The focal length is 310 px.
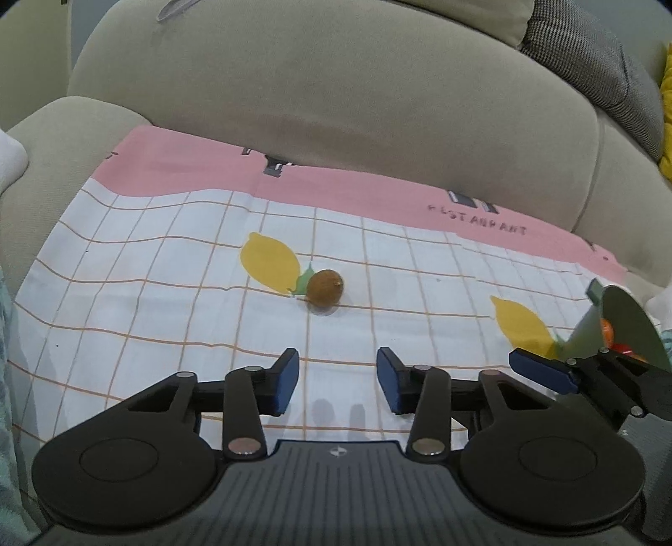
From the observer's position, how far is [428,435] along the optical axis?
2.52 inches

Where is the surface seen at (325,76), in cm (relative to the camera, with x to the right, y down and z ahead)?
(-1.6, -27.1, 35.0)

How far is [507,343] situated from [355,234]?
0.17 meters

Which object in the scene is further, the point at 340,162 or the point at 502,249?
the point at 340,162

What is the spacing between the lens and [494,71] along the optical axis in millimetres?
350

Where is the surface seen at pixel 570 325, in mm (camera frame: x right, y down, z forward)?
(268, 51, 286)

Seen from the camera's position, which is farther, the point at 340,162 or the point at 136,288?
the point at 340,162

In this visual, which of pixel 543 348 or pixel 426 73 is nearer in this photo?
pixel 543 348

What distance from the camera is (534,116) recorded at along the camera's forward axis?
1.241 feet

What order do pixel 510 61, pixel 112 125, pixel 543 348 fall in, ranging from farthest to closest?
pixel 510 61, pixel 112 125, pixel 543 348

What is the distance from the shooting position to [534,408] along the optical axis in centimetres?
7.0

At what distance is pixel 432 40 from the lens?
0.33m

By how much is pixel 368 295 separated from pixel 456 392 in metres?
0.16

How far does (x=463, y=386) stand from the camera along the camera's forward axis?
95 millimetres

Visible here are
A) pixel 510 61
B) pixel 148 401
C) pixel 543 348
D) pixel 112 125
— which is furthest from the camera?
pixel 510 61

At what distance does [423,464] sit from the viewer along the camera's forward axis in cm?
5.3

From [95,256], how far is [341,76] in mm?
361

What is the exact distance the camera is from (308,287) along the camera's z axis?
226 mm

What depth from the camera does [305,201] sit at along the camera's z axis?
314mm

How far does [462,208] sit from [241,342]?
0.33m

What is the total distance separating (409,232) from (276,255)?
0.15 m

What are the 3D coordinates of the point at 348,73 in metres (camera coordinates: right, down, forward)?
(0.015, -0.275, 0.350)

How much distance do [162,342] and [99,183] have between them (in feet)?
0.73
